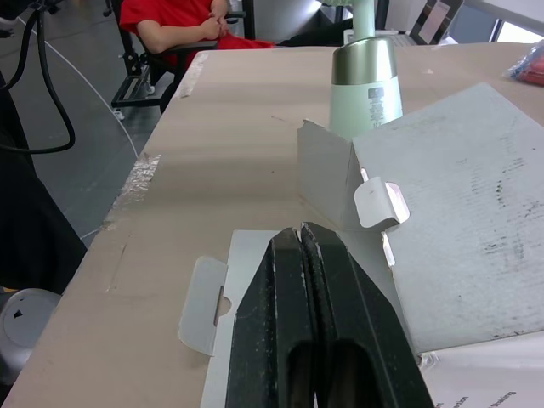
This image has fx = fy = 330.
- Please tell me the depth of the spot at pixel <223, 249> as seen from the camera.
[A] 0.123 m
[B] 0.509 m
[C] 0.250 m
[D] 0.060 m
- C
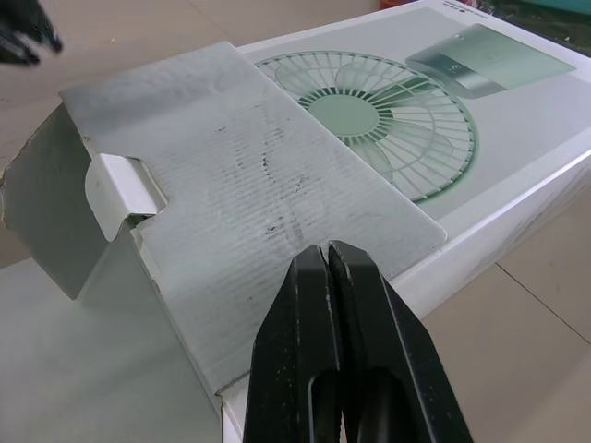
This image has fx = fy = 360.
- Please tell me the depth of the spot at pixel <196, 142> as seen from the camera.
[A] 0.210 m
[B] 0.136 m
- B
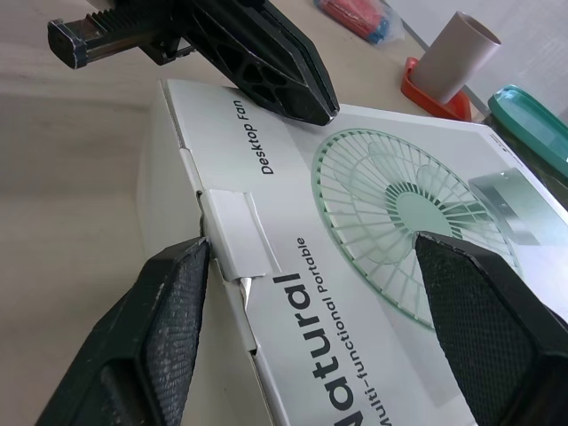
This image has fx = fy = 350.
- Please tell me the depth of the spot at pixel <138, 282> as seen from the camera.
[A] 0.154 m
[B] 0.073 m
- B
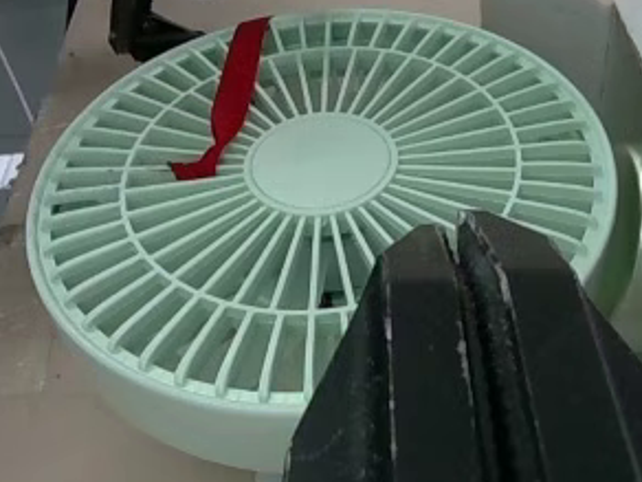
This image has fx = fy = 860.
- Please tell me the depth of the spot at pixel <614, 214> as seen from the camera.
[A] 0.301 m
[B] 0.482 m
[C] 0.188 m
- C
